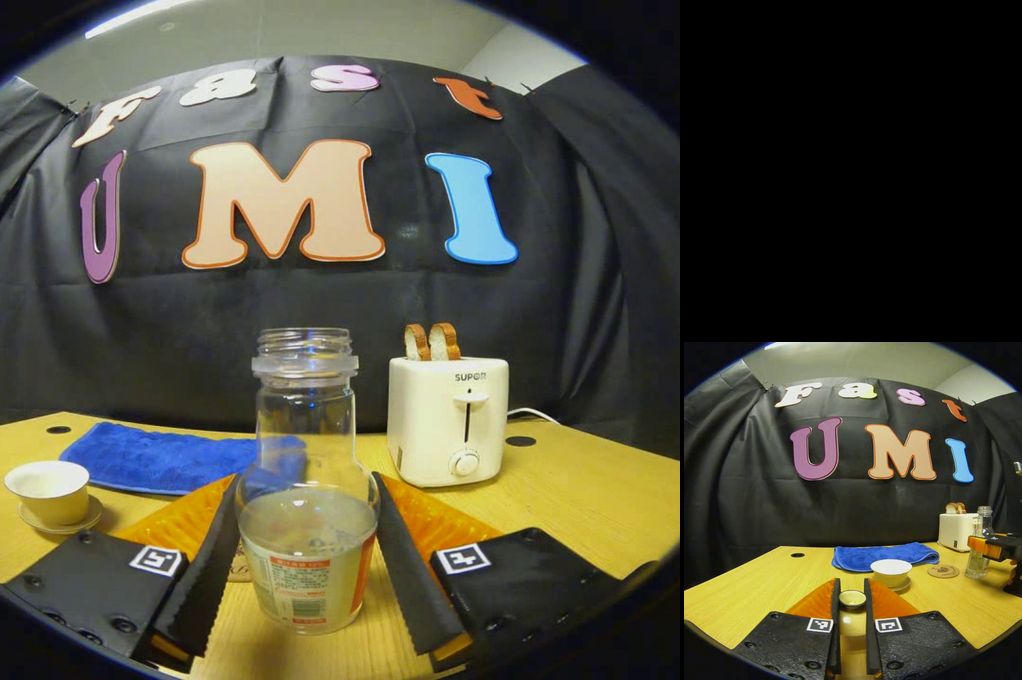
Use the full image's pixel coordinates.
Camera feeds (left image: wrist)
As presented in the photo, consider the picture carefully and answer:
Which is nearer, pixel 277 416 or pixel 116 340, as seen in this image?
pixel 277 416

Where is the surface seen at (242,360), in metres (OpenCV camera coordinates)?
(-0.179, 0.042, 0.530)

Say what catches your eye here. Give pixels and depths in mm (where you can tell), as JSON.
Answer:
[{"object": "white toaster", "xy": [449, 418], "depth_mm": 308}, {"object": "water bottle", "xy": [307, 492]}]

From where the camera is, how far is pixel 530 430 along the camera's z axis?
0.500 meters

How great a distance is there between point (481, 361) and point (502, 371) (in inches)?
1.17

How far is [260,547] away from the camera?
0.089m

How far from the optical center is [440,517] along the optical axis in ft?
0.312

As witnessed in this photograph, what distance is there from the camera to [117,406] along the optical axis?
519 mm

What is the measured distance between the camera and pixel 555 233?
536mm

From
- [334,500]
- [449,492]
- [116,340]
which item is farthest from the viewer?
[116,340]

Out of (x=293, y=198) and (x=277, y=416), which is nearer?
(x=277, y=416)

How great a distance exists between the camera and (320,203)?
515mm

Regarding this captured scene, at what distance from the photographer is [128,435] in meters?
0.379

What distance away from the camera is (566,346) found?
0.542 meters

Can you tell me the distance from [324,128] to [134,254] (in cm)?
52.7

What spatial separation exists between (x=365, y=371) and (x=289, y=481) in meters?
0.449

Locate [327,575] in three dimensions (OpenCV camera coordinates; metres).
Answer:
(-0.002, 0.106, 0.085)

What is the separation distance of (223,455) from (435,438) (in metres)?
0.279
